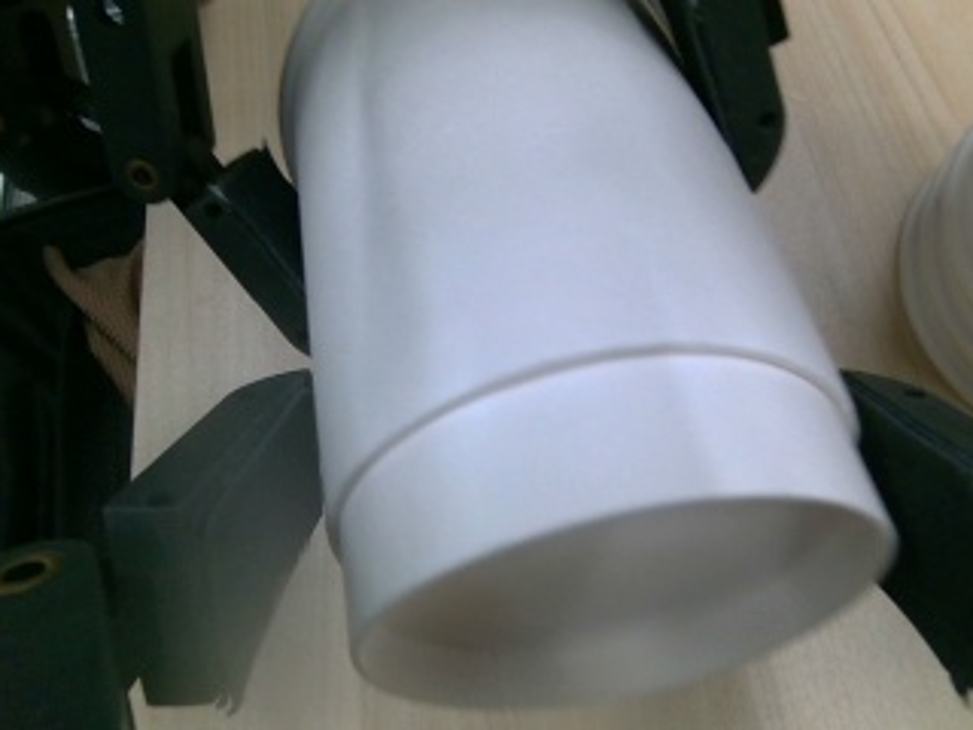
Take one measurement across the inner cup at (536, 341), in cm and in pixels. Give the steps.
True size ≈ 5.5 cm
Opposite edges: (315, 366), (807, 312)
Size in the image = √((807 − 315)² + (366 − 312)²) = 495 px
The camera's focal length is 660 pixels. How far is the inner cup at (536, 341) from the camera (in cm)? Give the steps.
Depth = focal length × true size ÷ size in the image = 660 × 5.5 ÷ 495 = 7.3 cm
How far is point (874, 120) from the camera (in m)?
0.179
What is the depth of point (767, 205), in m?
0.175
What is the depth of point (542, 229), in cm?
7.3
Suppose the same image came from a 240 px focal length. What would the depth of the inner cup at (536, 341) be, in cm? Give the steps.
Depth = focal length × true size ÷ size in the image = 240 × 5.5 ÷ 495 = 2.7 cm
